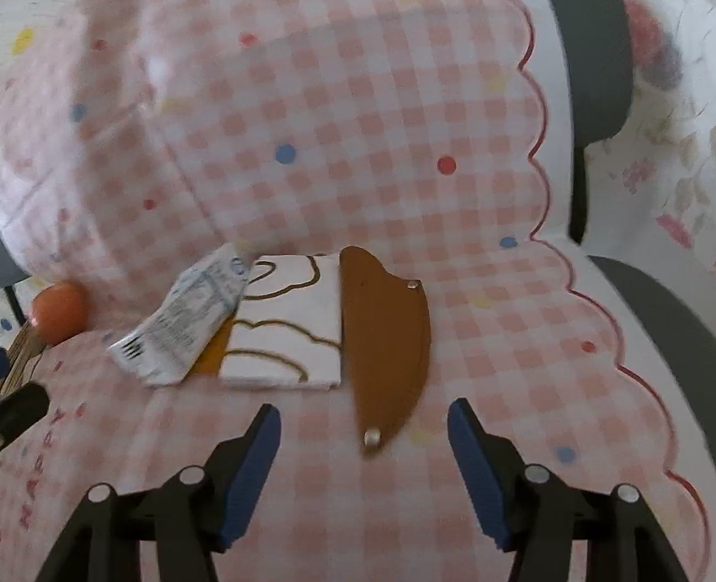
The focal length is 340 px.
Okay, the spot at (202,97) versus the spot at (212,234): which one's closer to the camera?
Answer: the spot at (202,97)
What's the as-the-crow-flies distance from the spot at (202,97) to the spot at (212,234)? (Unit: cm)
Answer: roughly 11.8 cm
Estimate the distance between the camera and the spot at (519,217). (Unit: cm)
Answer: roughly 24.8 cm
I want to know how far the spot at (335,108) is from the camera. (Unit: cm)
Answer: roughly 20.6 cm
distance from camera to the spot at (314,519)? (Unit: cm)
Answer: roughly 11.9 cm
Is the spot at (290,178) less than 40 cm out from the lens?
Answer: yes
